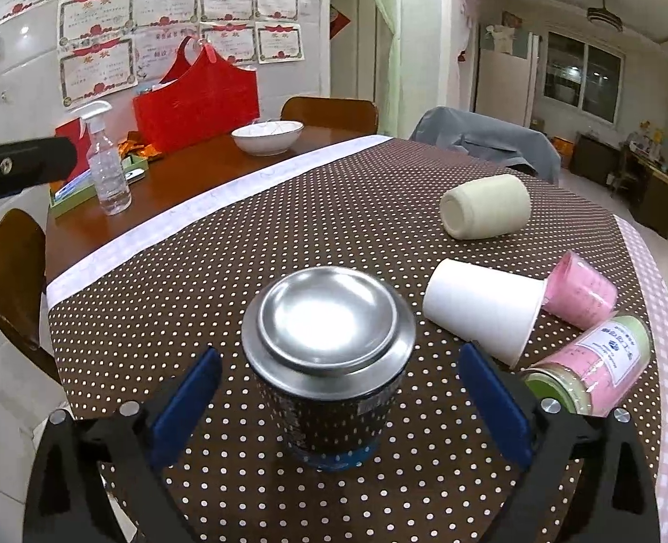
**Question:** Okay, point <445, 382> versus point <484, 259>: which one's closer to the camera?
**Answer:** Point <445, 382> is closer.

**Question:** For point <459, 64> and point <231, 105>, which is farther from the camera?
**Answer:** Point <459, 64> lies farther out.

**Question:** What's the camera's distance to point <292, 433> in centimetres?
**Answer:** The depth is 12cm.

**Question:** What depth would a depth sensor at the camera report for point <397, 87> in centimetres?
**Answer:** About 200cm from the camera.

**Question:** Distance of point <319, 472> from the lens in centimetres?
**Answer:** That's 15cm.

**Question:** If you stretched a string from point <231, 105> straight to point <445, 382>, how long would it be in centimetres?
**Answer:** About 101cm, straight-line.

